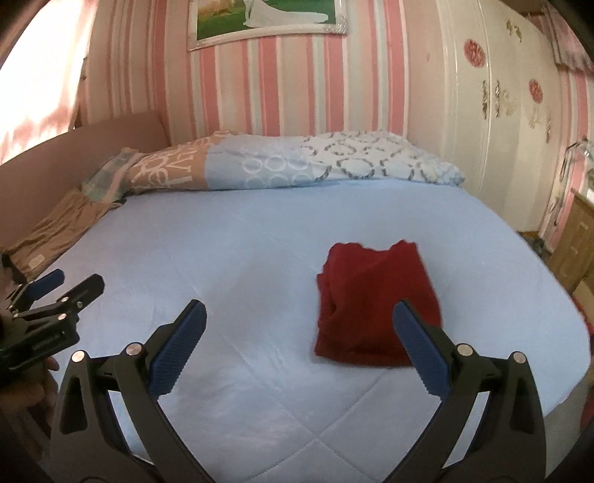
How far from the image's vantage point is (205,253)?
0.581m

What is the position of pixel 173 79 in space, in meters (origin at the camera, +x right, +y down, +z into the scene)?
(-1.113, -1.435, 1.490)

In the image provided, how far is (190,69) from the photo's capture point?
4.762 ft

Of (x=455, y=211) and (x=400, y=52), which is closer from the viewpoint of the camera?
(x=455, y=211)

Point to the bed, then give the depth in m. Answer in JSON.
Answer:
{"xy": [223, 237], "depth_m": 0.647}

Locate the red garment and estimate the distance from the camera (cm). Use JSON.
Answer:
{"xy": [375, 296], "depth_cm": 33.0}

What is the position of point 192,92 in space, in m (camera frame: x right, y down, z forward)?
(-0.914, -1.276, 1.577)

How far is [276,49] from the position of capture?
4.533ft

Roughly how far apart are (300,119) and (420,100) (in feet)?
3.229

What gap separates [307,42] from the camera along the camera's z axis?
133.7 cm

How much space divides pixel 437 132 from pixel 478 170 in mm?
407

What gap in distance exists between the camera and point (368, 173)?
946 mm

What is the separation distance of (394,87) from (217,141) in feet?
4.806

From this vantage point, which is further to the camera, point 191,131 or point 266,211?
point 191,131

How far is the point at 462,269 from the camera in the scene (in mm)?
464

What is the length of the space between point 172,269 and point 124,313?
0.174 meters

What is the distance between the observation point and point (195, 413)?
237 mm

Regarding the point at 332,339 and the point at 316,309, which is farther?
the point at 316,309

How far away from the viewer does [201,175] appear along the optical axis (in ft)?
3.206
